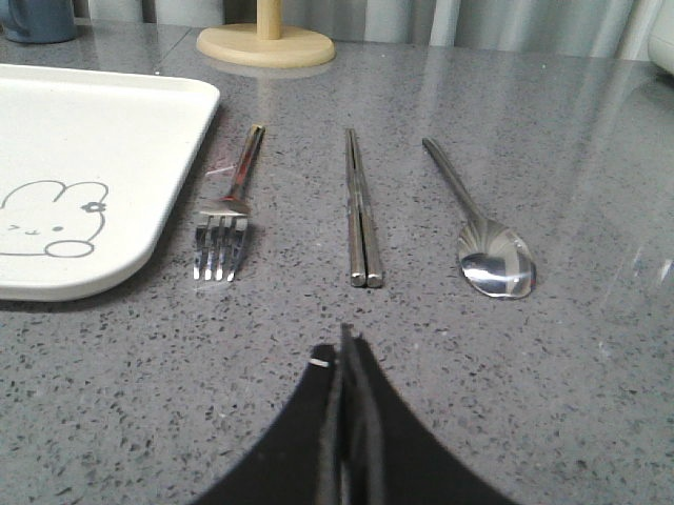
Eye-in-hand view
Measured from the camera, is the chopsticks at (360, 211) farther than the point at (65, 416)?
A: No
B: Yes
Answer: B
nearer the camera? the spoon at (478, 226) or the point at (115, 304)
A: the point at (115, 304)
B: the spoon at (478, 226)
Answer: A
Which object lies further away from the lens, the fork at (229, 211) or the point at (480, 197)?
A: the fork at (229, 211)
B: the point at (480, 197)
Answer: B
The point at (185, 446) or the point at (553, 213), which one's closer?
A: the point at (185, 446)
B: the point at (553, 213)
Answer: A
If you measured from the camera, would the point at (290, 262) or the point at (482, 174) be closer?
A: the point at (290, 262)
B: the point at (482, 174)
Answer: A
